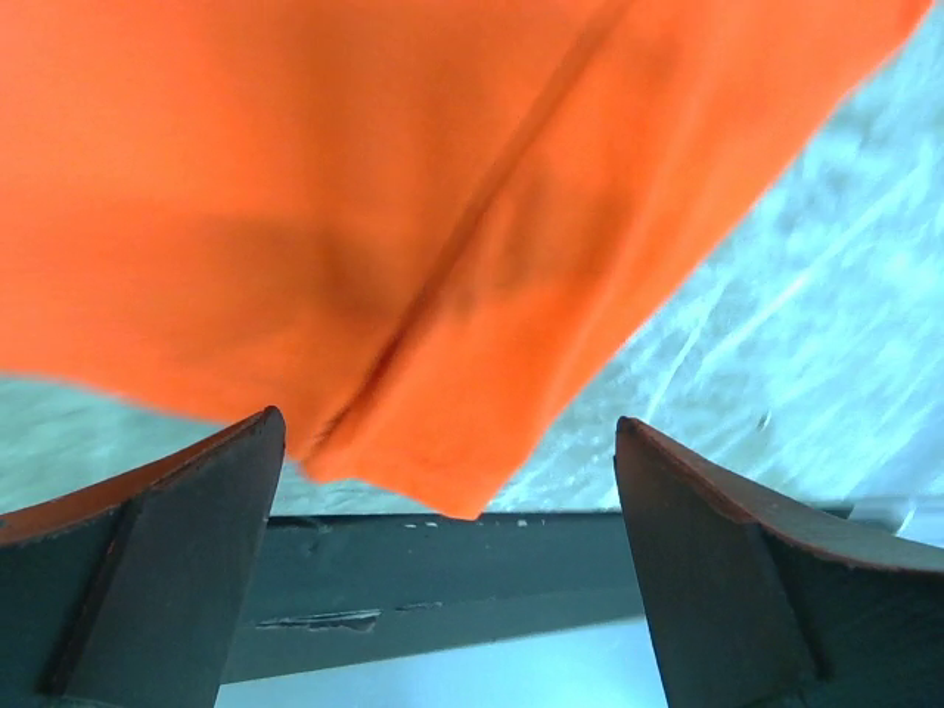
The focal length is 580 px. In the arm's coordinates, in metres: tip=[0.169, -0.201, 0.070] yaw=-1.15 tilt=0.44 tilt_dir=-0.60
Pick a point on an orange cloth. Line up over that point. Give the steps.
Orange cloth: at (388, 220)
Where the gripper would land: (388, 310)
Offset right in the picture ≈ 0.003 m
Offset up in the picture ≈ 0.031 m
Picture right, in the arm's axes = (cos(yaw), sin(yaw)) = (cos(-1.15), sin(-1.15)) = (0.408, -0.913)
Picture up, in the arm's axes = (-sin(yaw), cos(yaw)) = (0.913, 0.408)
Move = offset right · picture right + offset up · picture up = 0.003 · (0.408, -0.913) + 0.031 · (0.913, 0.408) = (0.030, 0.010) m
New position = tip + move = (0.169, -0.201) + (0.030, 0.010) = (0.199, -0.191) m
Distance to move = √(0.030² + 0.010²) = 0.032 m
Lined up to begin with (within 0.02 m)? 0.032 ≥ 0.02, so no
